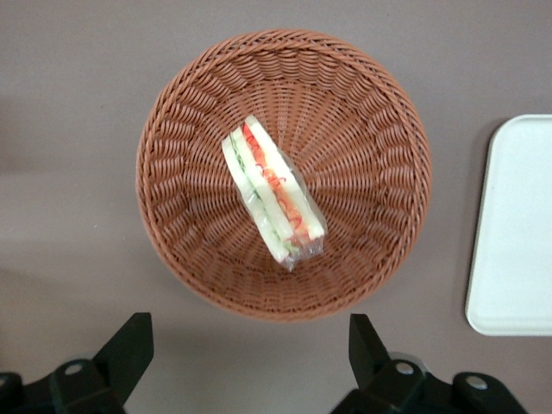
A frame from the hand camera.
Q1. How far off is the spot at pixel (375, 269) from whoever took this picture?
A1. 14.0 inches.

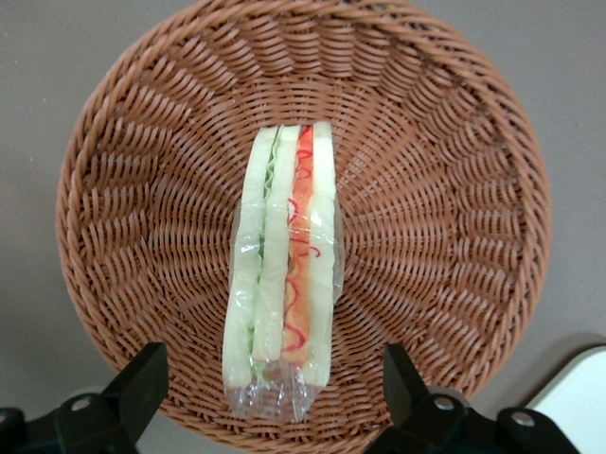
Q2. How far off is the spot at pixel (351, 127) from whoever took this picture?
A2. 9.6 inches.

